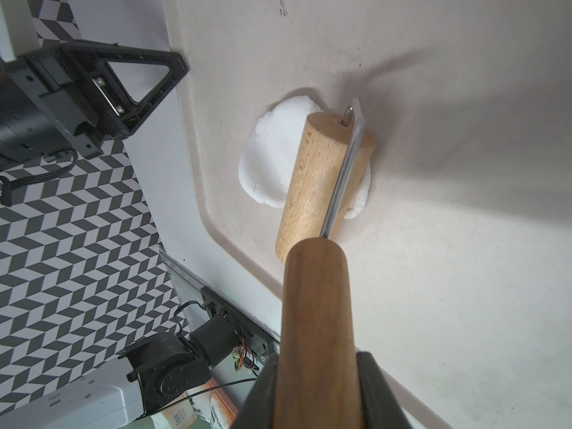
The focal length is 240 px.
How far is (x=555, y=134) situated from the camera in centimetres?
8.8

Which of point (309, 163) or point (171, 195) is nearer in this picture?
point (309, 163)

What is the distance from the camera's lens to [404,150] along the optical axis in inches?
4.98

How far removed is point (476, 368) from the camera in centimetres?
14.2

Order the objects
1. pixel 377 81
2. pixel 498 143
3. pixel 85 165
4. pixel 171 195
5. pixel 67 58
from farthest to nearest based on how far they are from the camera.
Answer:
1. pixel 85 165
2. pixel 171 195
3. pixel 67 58
4. pixel 377 81
5. pixel 498 143

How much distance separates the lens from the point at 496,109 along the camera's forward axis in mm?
97

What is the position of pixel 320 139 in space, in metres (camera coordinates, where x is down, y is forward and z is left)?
(-0.035, 0.124, -0.018)

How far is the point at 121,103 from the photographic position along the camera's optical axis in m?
0.235

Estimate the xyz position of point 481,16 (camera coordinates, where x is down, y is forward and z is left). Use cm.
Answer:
(-7.1, 9.1, -7.6)

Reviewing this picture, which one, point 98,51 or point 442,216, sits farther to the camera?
point 98,51

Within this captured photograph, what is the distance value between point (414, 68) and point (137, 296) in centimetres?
82.6

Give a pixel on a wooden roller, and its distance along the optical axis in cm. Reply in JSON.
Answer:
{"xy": [313, 174], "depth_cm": 13.3}

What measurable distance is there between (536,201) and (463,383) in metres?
0.125

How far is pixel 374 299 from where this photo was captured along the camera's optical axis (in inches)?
7.01

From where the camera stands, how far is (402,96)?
11.9 centimetres

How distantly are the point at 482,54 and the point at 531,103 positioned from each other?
26 millimetres

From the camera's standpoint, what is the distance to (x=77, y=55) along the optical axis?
0.692 ft

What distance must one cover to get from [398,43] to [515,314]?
5.56 inches
